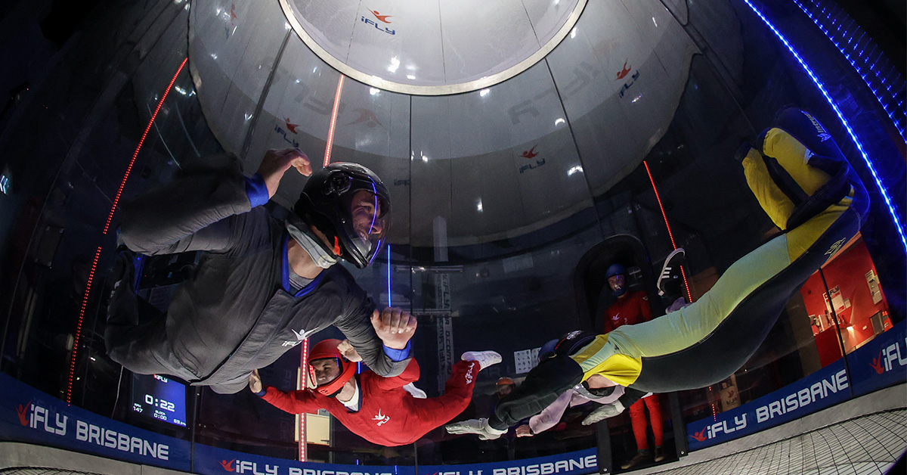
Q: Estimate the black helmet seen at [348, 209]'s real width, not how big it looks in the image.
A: Around 0.9 ft
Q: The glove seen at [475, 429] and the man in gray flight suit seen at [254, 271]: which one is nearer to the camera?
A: The man in gray flight suit
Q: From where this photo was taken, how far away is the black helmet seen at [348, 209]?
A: Around 7.6 ft
